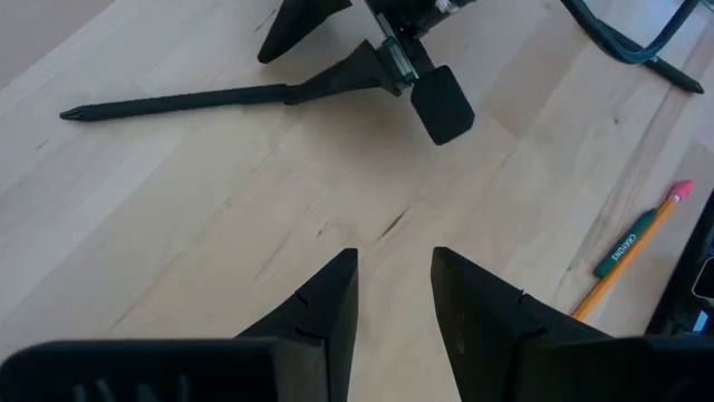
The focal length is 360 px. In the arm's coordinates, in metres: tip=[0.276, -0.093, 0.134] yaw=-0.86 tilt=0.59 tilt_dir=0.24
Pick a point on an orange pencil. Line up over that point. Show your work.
Orange pencil: at (681, 190)
Going straight down, the gripper lands at: (314, 267)
Gap right in the picture ≈ 0.331 m
Gap up in the picture ≈ 0.067 m
Picture right, in the arm's axes = (cos(yaw), sin(yaw)) = (cos(-0.86), sin(-0.86)) = (0.652, -0.758)
Picture up, in the arm's axes = (-sin(yaw), cos(yaw)) = (0.758, 0.652)
Move = gap right × picture right + gap up × picture up = 0.331 × (0.652, -0.758) + 0.067 × (0.758, 0.652) = (0.267, -0.207) m
Target = tip + move = (0.276, -0.093) + (0.267, -0.207) = (0.543, -0.300) m
Distance to move = √(0.267² + (-0.207)²) = 0.338 m
Lined up before moving (within 0.02 m)? 0.338 ≥ 0.02, so no
